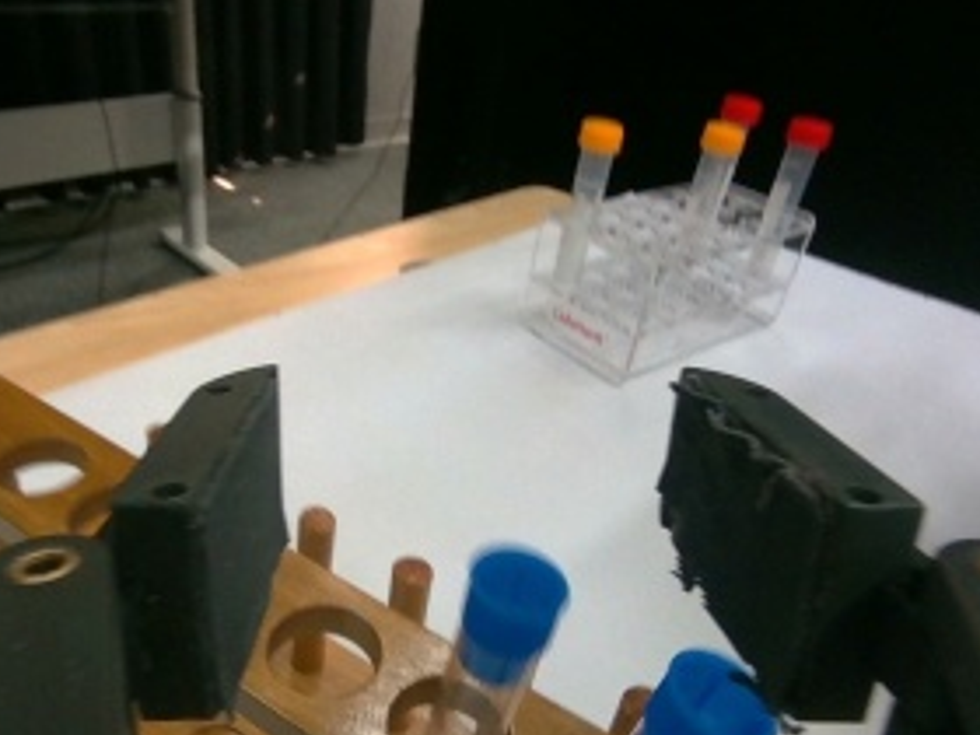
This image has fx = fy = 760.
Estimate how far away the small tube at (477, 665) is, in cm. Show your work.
Real size ~ 1.3 cm
Endpoints: (451, 655), (526, 686)
Size in pixels = sqrt((526 - 451)**2 + (686 - 655)**2) = 81 px
Distance from the camera = focal length * real size / size in pixels = 760 * 1.3 / 81 = 12.2 cm
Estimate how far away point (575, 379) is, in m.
0.41
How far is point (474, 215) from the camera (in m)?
0.67
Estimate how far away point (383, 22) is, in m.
2.67
